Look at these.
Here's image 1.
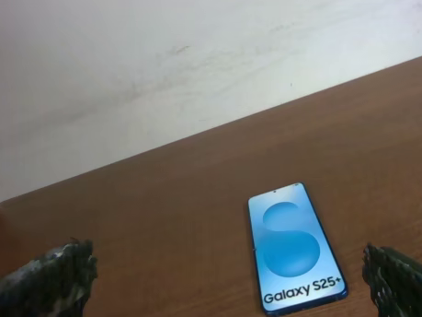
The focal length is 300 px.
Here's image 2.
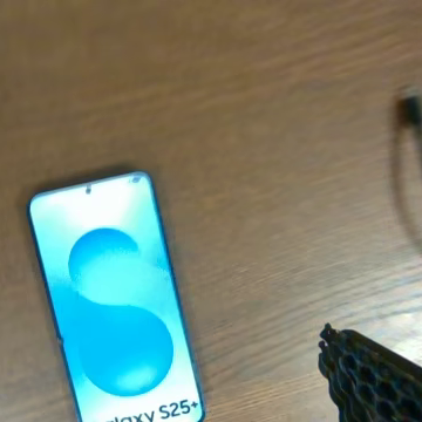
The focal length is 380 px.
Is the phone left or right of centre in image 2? left
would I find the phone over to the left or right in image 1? right
